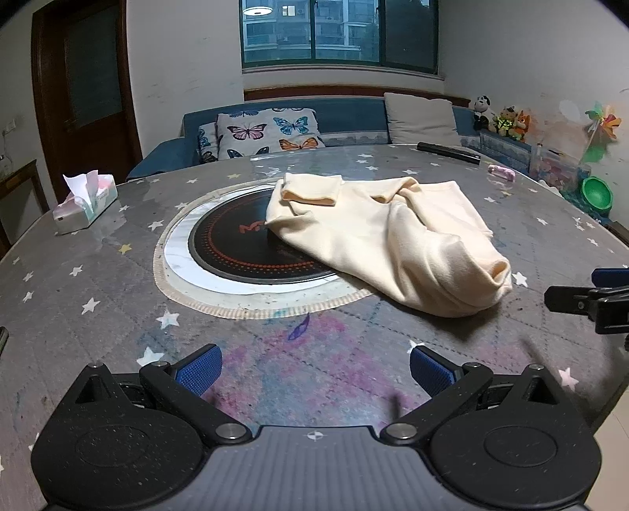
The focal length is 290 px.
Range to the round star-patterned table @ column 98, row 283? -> By my estimate, the round star-patterned table @ column 98, row 283 is 10.2 inches from the camera.
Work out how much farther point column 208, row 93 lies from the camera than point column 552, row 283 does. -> Relative to point column 552, row 283, point column 208, row 93 is further back by 53.0 inches.
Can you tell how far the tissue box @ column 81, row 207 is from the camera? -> The z-distance from the camera to the tissue box @ column 81, row 207 is 13.9 inches.
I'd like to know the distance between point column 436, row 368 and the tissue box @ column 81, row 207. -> The tissue box @ column 81, row 207 lies at a distance from point column 436, row 368 of about 20.4 inches.
